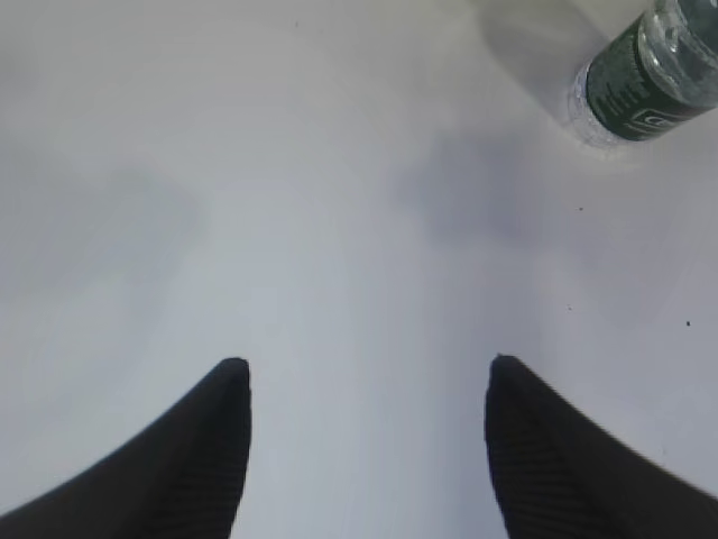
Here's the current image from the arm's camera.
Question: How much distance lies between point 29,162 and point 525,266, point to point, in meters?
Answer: 0.300 meters.

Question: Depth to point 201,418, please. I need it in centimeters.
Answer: 9.1 centimeters.

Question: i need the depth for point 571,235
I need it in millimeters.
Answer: 339 millimeters.

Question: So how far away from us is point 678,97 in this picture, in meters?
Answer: 0.259 meters.

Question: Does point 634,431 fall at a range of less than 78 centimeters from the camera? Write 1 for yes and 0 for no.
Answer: 1

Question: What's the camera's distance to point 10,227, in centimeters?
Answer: 32.1 centimeters.

